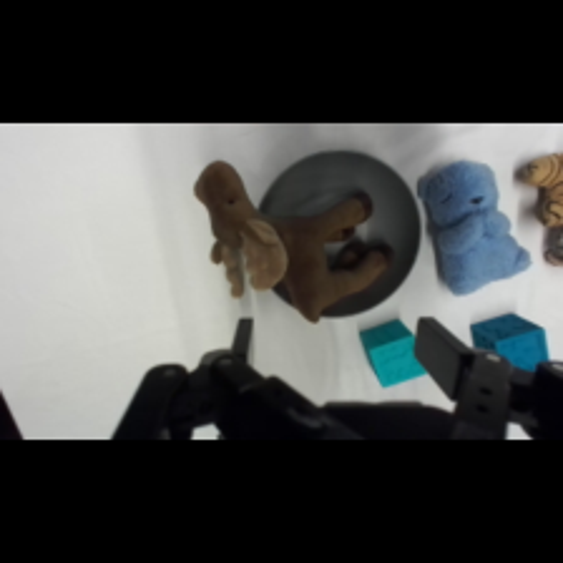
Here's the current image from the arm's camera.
Quick one: depth of the spot seen at x=546, y=177, in centimeters? Format: JSON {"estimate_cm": 32.5}
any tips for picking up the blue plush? Grip it around the middle of the body with light force, since it's soft and will squash.
Which is more close to camera, the point at x=106, y=262 or the point at x=393, y=172? Format: JSON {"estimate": "point at x=393, y=172"}
Identify whichever of the point at x=343, y=385 and the grey bowl seen at x=400, y=214 lies farther from the camera. Format: JSON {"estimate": "point at x=343, y=385"}
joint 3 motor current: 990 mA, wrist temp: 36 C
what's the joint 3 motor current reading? The joint 3 motor current is 990 mA.
The point at x=363, y=187 is how far from the camera, in centimeters? Format: JSON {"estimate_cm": 33.5}
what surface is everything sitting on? The objects are on a plain white surface.
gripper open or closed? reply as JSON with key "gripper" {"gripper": "open"}
